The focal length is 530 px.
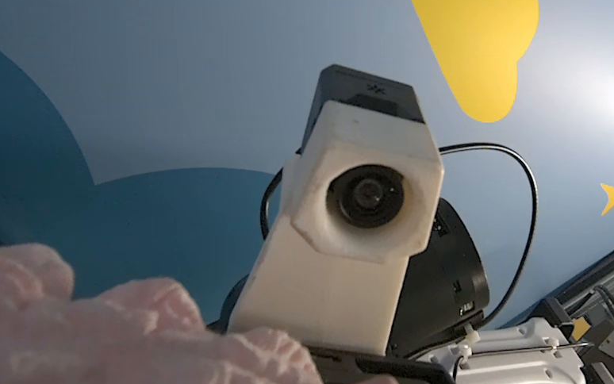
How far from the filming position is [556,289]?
75.7 centimetres

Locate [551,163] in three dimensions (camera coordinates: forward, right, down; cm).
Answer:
(67.8, 33.5, -3.5)

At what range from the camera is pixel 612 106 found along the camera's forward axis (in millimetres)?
650

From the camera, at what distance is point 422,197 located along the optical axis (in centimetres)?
13.4

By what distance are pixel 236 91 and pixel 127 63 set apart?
112mm

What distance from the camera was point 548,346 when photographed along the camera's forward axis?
435 mm

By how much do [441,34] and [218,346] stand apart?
1.826ft

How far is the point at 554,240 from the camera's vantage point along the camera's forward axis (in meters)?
0.726

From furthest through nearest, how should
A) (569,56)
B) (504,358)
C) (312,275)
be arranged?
(569,56)
(504,358)
(312,275)

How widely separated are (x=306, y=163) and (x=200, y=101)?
1.613 feet

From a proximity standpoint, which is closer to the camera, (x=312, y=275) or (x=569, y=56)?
(x=312, y=275)

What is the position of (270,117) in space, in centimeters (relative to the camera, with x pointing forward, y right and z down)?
(62.4, -3.6, -8.1)

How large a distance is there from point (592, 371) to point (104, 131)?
53.4 cm

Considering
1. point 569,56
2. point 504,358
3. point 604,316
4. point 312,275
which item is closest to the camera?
point 312,275

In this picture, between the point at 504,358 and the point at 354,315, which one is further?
the point at 504,358

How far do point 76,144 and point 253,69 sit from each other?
0.655 ft

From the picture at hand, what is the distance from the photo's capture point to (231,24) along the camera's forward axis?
57.5 cm

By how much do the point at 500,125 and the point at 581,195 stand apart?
168 millimetres

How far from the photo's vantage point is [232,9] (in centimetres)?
56.8

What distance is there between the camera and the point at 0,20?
0.552 meters

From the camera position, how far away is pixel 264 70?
600 mm

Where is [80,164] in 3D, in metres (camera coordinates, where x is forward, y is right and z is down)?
(0.627, -0.237, -0.031)

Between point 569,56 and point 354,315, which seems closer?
point 354,315
